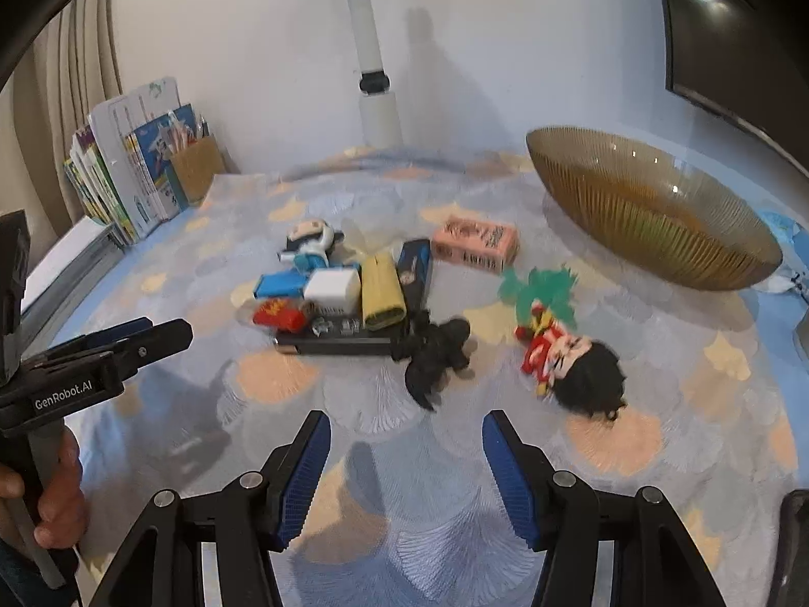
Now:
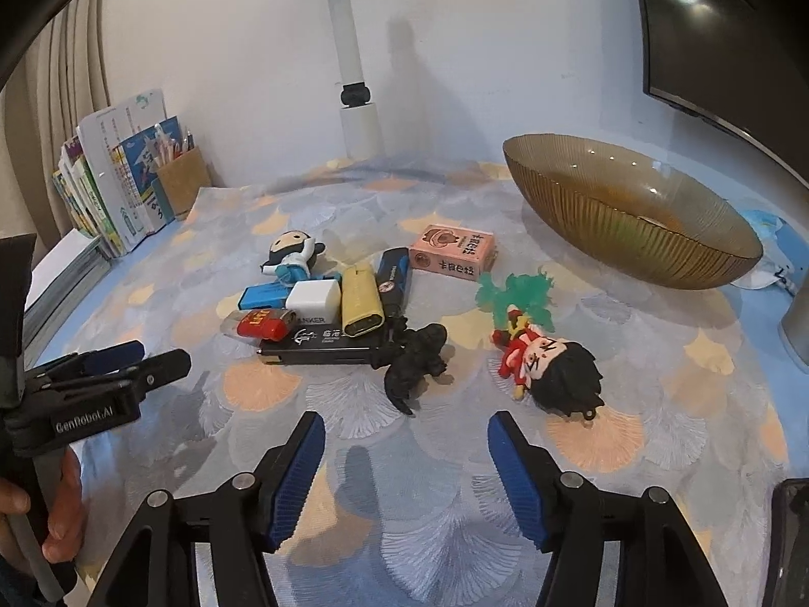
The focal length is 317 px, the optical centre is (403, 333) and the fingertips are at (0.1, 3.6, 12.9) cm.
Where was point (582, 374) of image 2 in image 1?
[605, 373]
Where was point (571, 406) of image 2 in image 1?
[593, 406]
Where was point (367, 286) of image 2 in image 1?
[387, 277]
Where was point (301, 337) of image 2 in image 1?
[320, 328]
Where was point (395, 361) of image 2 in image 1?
[416, 355]
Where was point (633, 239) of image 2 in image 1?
[656, 237]
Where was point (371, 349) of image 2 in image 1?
[392, 342]
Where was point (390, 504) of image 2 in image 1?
[408, 502]
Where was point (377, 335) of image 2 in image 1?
[398, 327]
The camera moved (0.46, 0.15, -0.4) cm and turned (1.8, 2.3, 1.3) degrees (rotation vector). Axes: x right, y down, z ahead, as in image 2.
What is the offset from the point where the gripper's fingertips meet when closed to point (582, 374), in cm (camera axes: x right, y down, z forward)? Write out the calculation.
Same point in image 1: (605, 373)
Lens distortion: too large to triangulate
Estimated depth ≈ 12.3 cm
Right of the camera ≈ 7.9 cm
Down from the camera ≈ 1.8 cm
Offset = (right, down, depth) - fingertips = (7.9, 1.8, 12.3) - (0.1, 3.6, 12.9) = (7.8, -1.8, -0.6) cm
Between the fingers? no
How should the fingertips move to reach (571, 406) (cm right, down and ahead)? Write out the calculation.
Same point in image 1: (593, 406)
Lens distortion: too large to triangulate
Estimated depth ≈ 12.5 cm
Right of the camera ≈ 7.5 cm
Down from the camera ≈ 3.3 cm
Offset = (right, down, depth) - fingertips = (7.5, 3.3, 12.5) - (0.1, 3.6, 12.9) = (7.4, -0.3, -0.4) cm
Between the fingers? no
